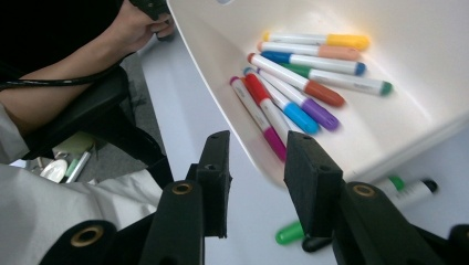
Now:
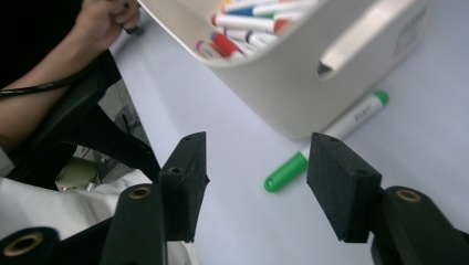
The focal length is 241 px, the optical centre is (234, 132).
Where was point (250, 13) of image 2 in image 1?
[286, 60]
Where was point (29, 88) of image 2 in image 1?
[55, 81]
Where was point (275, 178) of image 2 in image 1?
[287, 233]
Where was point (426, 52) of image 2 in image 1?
[445, 150]
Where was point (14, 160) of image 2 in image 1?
[29, 145]
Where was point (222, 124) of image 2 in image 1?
[242, 162]
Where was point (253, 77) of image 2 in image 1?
hidden
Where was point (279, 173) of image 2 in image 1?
[290, 230]
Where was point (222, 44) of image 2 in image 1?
[254, 87]
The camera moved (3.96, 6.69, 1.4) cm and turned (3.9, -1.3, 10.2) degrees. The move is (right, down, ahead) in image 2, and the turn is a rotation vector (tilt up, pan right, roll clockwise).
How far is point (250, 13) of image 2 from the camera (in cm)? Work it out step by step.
Match in image 1: (286, 60)
Lens distortion: small
With the camera's turn undone = (286, 60) rotated by (-3.9, 1.3, -10.2) degrees = (279, 69)
Disparity in y = 69 - 13 = 56 px
Pixels from centre = 69 - 132 = -63 px
Depth = (focal length · move down - pixels from centre · move ahead) / disparity = (241 · 6.69 - (-63) · 1.4) / 56 = (1612.29 - (-88.2)) / 56 = 1700.49 / 56 = 30.4 cm
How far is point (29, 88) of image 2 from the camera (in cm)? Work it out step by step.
Match in image 1: (55, 81)
Lens distortion: small
With the camera's turn undone = (55, 81) rotated by (-3.9, 1.3, -10.2) degrees = (60, 130)
Disparity in y = 130 - 88 = 42 px
Pixels from centre = 130 - 132 = -2 px
Depth = (focal length · move down - pixels from centre · move ahead) / disparity = (241 · 6.69 - (-2) · 1.4) / 42 = (1612.29 - (-2.8)) / 42 = 1615.09 / 42 = 38.5 cm
